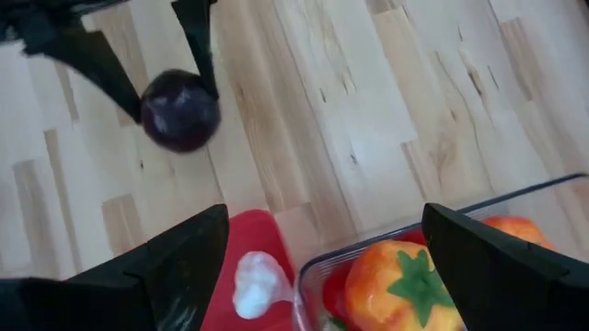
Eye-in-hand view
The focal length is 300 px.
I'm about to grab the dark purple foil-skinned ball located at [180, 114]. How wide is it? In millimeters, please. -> Roughly 60 mm.
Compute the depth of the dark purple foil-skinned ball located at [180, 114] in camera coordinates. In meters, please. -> Roughly 0.223 m.
